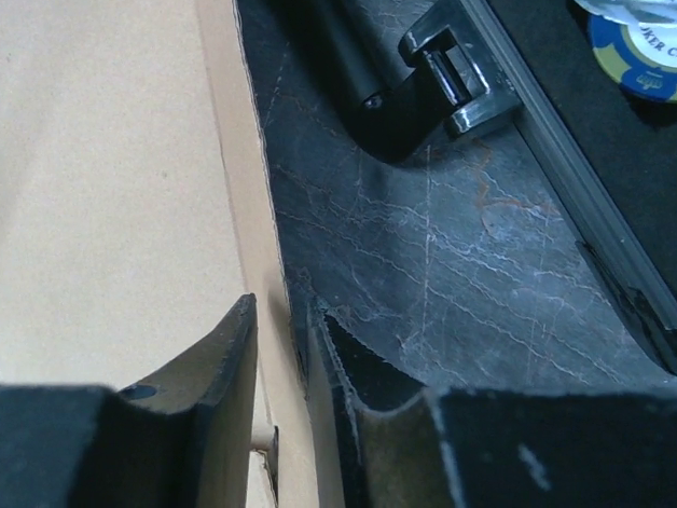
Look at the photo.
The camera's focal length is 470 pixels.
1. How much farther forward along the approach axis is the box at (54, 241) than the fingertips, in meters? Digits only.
0.076
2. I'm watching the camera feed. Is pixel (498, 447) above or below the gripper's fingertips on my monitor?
below
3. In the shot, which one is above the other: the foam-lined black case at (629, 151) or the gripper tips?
the foam-lined black case at (629, 151)
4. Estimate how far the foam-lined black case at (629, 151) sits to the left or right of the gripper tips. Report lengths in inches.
3.2 to the right
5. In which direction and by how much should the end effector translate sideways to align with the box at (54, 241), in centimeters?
12.0 to the left
